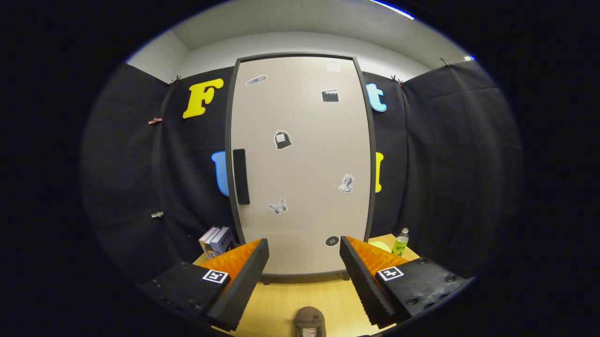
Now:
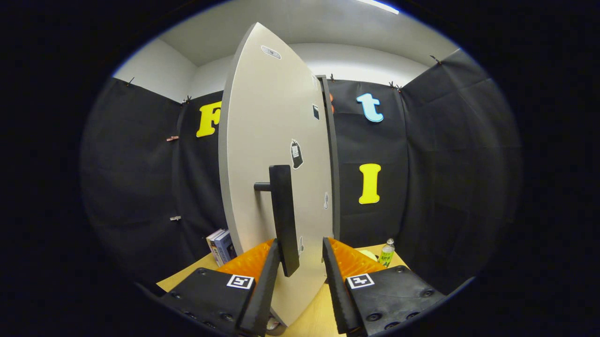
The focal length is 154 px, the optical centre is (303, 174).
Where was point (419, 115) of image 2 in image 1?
[420, 109]
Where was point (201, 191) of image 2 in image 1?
[189, 181]
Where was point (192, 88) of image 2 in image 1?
[182, 68]
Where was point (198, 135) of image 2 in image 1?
[184, 115]
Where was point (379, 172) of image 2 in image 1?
[382, 162]
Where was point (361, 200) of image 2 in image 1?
hidden
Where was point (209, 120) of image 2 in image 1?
[199, 100]
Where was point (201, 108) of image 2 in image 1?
[191, 87]
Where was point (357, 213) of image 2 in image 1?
hidden
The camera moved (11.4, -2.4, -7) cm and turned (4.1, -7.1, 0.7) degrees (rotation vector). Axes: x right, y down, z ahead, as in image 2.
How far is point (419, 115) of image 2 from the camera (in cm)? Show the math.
In image 1: (420, 109)
Lens distortion: too large to triangulate
Depth by eye ≈ 74.8 cm
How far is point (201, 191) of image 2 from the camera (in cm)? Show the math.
In image 1: (189, 181)
Lens distortion: too large to triangulate
Depth by eye ≈ 86.5 cm
